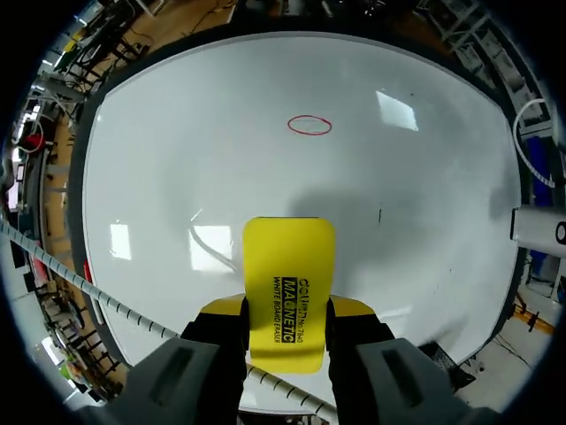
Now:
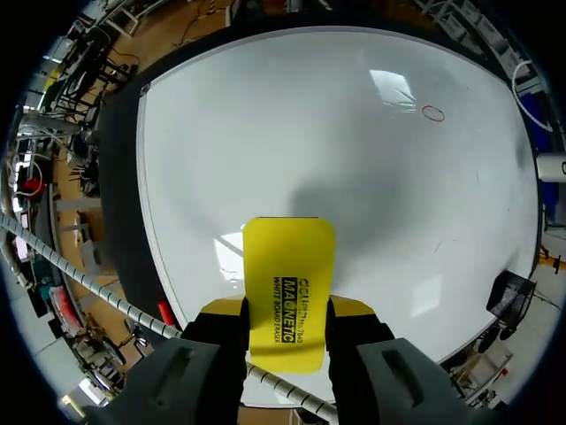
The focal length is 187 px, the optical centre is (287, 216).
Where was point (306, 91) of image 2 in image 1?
[168, 115]
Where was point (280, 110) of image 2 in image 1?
[148, 134]
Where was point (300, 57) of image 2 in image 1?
[181, 80]
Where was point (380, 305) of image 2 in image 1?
hidden
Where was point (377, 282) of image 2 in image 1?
[194, 299]
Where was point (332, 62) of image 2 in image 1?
[202, 80]
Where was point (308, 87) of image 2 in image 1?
[171, 111]
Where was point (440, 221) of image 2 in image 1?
hidden
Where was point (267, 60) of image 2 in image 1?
[160, 85]
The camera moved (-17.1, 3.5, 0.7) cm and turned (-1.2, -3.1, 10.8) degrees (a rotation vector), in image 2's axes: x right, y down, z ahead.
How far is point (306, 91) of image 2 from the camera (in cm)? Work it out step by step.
Same point in image 1: (168, 115)
Lens distortion: too large to triangulate
Depth by eye ~ 16.2 cm
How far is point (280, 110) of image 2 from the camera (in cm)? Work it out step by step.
Same point in image 1: (148, 134)
Lens distortion: too large to triangulate
Depth by eye ~ 16.6 cm
